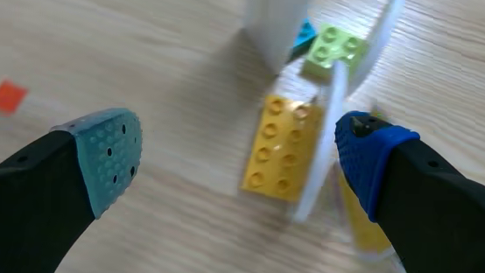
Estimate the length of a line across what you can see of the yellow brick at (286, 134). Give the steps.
Physical size ≈ 6.8 cm
Edge pixels: (269, 196), (297, 99)
Size in the image = √((297 - 269)² + (196 - 99)²) = 101 px
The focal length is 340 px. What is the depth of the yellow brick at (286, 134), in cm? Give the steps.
Depth = focal length · physical size / size in the image = 340 · 6.8 / 101 = 22.9 cm
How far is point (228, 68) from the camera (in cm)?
25.5
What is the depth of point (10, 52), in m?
0.243
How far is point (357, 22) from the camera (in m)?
0.272
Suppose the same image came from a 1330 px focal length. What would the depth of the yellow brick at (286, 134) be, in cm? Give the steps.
Depth = focal length · physical size / size in the image = 1330 · 6.8 / 101 = 89.5 cm
